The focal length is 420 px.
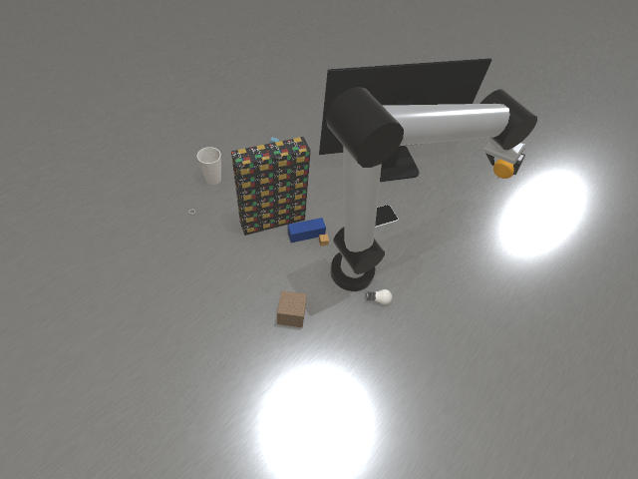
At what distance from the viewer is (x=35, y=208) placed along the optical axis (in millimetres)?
1305

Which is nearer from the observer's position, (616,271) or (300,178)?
(300,178)

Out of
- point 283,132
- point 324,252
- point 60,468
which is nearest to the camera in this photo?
point 60,468

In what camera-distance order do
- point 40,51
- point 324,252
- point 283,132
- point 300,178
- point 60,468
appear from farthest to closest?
point 40,51
point 283,132
point 324,252
point 300,178
point 60,468

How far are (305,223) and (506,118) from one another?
2.042 ft

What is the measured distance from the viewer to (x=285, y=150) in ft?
3.620

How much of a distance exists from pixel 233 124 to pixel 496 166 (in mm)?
953

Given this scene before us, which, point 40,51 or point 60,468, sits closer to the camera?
point 60,468

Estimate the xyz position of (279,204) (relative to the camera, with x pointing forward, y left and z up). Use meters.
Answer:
(1.245, 0.117, 0.105)

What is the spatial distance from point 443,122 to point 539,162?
3.224 feet

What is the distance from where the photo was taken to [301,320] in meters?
1.108

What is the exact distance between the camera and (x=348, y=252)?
43.67 inches

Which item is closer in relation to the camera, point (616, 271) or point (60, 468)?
point (60, 468)

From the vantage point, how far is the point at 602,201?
151.5cm

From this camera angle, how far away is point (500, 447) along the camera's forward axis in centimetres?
100.8

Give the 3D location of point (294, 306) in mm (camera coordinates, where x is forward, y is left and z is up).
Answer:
(1100, 64, -177)

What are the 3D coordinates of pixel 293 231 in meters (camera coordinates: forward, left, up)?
(1.274, 0.077, 0.026)

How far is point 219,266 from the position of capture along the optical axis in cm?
123.5

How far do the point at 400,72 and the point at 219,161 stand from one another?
0.617 meters

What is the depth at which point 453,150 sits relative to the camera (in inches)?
63.43

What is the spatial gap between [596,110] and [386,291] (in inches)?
55.56

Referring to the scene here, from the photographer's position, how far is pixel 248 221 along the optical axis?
1255mm

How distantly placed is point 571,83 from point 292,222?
154.6cm
